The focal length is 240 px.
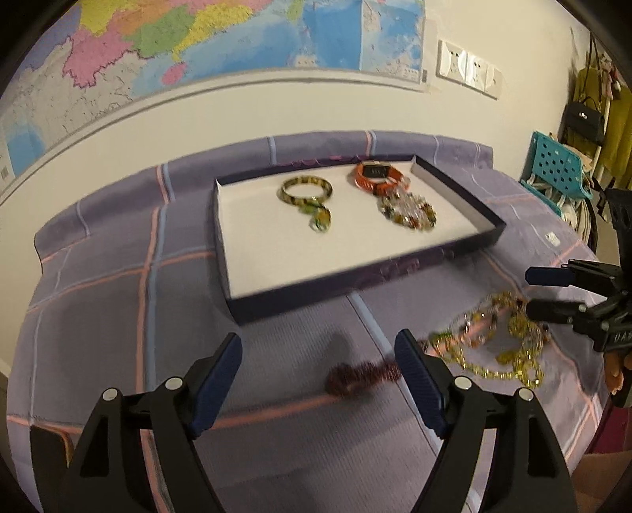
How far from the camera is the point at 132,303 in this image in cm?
16.7

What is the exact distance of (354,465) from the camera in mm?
103

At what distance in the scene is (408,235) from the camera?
0.236 metres

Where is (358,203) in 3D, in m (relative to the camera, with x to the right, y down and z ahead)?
(0.049, -0.081, 0.271)

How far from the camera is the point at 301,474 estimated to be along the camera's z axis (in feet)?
0.325

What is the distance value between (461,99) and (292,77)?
1.264ft

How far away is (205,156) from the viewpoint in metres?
0.299

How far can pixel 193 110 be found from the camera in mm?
255

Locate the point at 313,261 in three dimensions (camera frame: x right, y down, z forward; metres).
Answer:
(-0.003, -0.010, 0.208)

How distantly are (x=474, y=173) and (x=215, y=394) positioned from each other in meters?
0.524

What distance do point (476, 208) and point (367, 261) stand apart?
0.181 metres

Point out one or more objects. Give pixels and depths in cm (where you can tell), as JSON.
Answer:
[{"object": "orange watch", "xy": [377, 175], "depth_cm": 31.3}, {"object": "purple plaid cloth", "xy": [119, 316], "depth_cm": 15.6}, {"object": "tray", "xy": [454, 197], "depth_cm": 28.4}, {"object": "mottled bangle", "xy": [307, 190]}, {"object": "beaded bracelet", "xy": [408, 212]}, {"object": "dark red beaded strand", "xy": [360, 376]}]

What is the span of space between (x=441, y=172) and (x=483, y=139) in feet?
1.242

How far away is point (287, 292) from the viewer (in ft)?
0.509

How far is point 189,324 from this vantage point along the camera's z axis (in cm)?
16.1

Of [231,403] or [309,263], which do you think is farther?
[309,263]

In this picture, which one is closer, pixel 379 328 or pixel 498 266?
pixel 379 328

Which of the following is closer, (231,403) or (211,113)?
(231,403)
